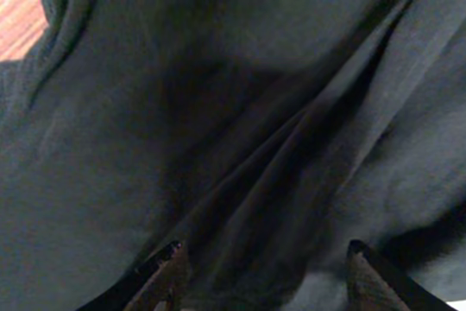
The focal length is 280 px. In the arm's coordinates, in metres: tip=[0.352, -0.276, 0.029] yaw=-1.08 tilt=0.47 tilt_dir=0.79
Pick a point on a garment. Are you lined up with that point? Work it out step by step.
Garment: pixel (260, 130)
Spot straight below the gripper: (268, 231)
Offset right in the picture ≈ -0.005 m
Offset up in the picture ≈ 0.044 m
Picture right, in the arm's axes = (cos(yaw), sin(yaw)) = (cos(-1.08), sin(-1.08)) = (0.471, -0.882)
Picture up, in the arm's axes = (-sin(yaw), cos(yaw)) = (0.882, 0.471)
Move = offset right × picture right + offset up × picture up = -0.005 × (0.471, -0.882) + 0.044 × (0.882, 0.471) = (0.036, 0.025) m
Goal = tip + move = (0.352, -0.276) + (0.036, 0.025) = (0.388, -0.251) m
Distance to move = √(0.036² + 0.025²) = 0.044 m
Lined up (within 0.02 m)? 0.044 ≥ 0.02, so no
